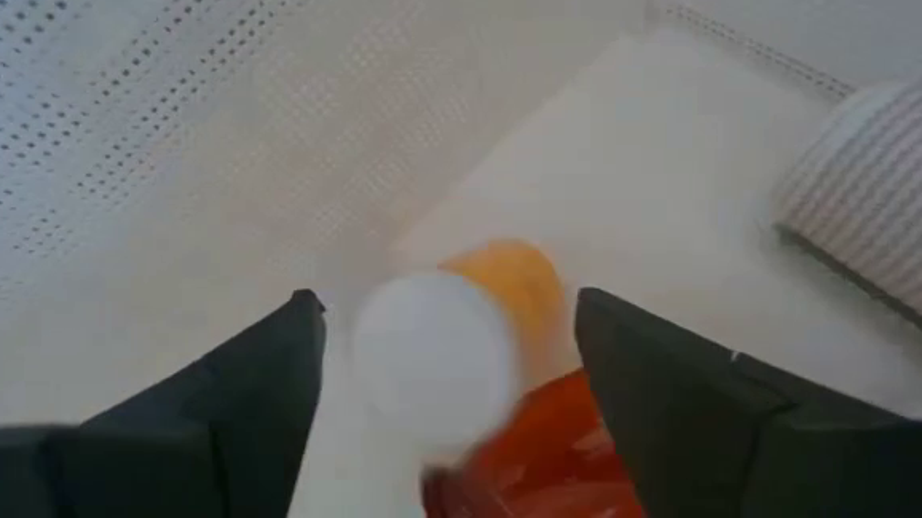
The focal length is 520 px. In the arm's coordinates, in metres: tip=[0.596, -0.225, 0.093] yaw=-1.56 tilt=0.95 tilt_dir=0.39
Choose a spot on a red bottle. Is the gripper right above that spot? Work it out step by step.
Red bottle: pixel (531, 423)
Where the gripper would land: (547, 384)
Gap right in the image: about -0.006 m
Gap up in the image: about -0.011 m
Image right, in the arm's axes = (cos(yaw), sin(yaw)) = (cos(-1.56), sin(-1.56)) = (0.011, -1.000)
Image up, in the arm's axes = (-sin(yaw), cos(yaw)) = (1.000, 0.011)
Move = gap right * image right + gap up * image up = -0.006 * (0.011, -1.000) + (-0.011) * (1.000, 0.011) = (-0.011, 0.006) m
New position = tip + move = (0.596, -0.225) + (-0.011, 0.006) = (0.585, -0.219) m
Distance to move = sqrt((-0.011)^2 + 0.006^2) = 0.013 m
Lined up (within 0.02 m)? 0.013 < 0.02, so yes
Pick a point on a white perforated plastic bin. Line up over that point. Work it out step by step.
White perforated plastic bin: pixel (141, 120)
Where the gripper would land: (547, 384)
Gap right in the image: about -0.081 m
Gap up in the image: about 0.062 m
Image right, in the arm's axes = (cos(yaw), sin(yaw)) = (cos(-1.56), sin(-1.56)) = (0.011, -1.000)
Image up, in the arm's axes = (-sin(yaw), cos(yaw)) = (1.000, 0.011)
Move = gap right * image right + gap up * image up = -0.081 * (0.011, -1.000) + 0.062 * (1.000, 0.011) = (0.061, 0.082) m
New position = tip + move = (0.596, -0.225) + (0.061, 0.082) = (0.657, -0.143) m
Distance to move = sqrt(0.061^2 + 0.082^2) = 0.102 m
Lined up before the move (within 0.02 m)? 0.102 >= 0.02, so no
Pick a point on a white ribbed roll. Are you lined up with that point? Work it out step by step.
White ribbed roll: pixel (855, 184)
Where the gripper would land: (547, 384)
Gap right in the image: about 0.089 m
Gap up in the image: about 0.038 m
Image right, in the arm's axes = (cos(yaw), sin(yaw)) = (cos(-1.56), sin(-1.56)) = (0.011, -1.000)
Image up, in the arm's axes = (-sin(yaw), cos(yaw)) = (1.000, 0.011)
Move = gap right * image right + gap up * image up = 0.089 * (0.011, -1.000) + 0.038 * (1.000, 0.011) = (0.039, -0.089) m
New position = tip + move = (0.596, -0.225) + (0.039, -0.089) = (0.635, -0.314) m
Distance to move = sqrt(0.039^2 + (-0.089)^2) = 0.097 m
Lined up (within 0.02 m)? 0.097 >= 0.02, so no
